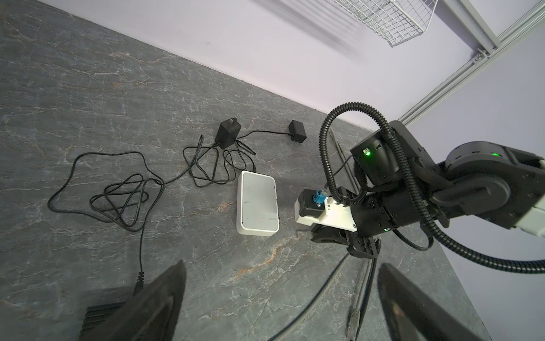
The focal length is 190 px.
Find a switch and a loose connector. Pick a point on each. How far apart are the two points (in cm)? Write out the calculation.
Switch: at (257, 207), depth ≈ 33.3 cm
Loose connector: at (352, 317), depth ≈ 32.9 cm
Offset across the image ≈ 24.0 cm
Depth offset = 33.3 - 32.9 = 0.4 cm
Total distance = √(offset across the image² + depth offset²) = √(24.0² + 0.4²) = 24.0 cm
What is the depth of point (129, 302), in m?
0.069
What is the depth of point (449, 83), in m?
0.694
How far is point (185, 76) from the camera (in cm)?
44.4
